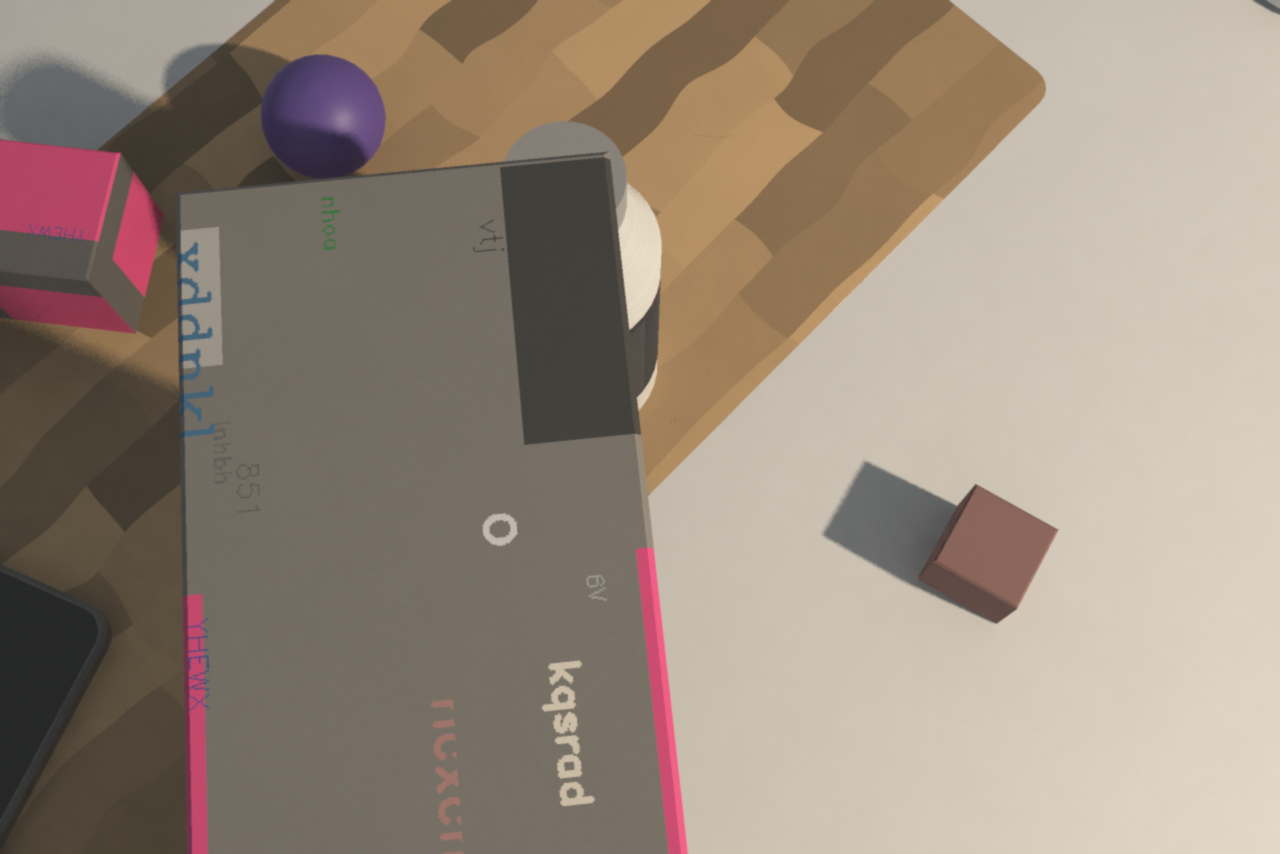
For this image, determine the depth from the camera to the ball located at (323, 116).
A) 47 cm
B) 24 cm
A
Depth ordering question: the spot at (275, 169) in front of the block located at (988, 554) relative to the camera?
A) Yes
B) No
B
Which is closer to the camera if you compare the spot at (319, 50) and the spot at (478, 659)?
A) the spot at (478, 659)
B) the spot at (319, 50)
A
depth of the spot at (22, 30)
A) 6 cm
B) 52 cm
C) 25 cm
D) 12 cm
B
